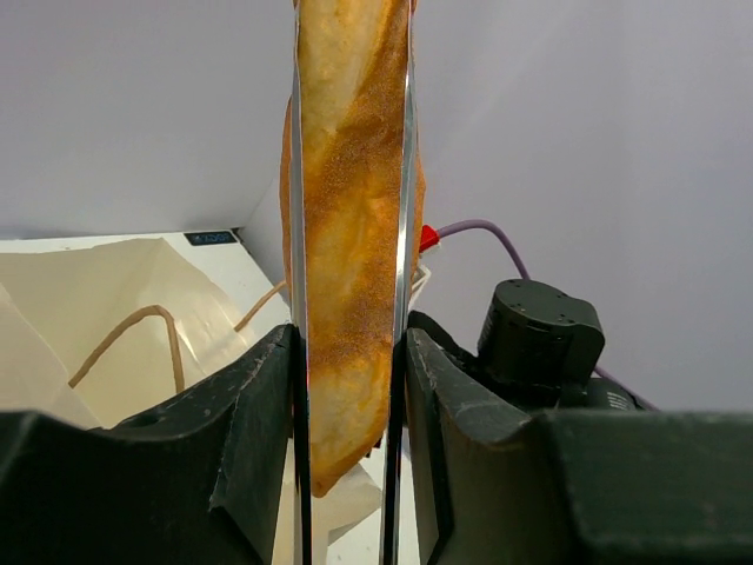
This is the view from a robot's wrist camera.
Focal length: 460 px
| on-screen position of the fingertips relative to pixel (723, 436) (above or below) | above |
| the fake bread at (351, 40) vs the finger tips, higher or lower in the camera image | higher |
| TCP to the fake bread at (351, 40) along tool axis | 2.0 inches |
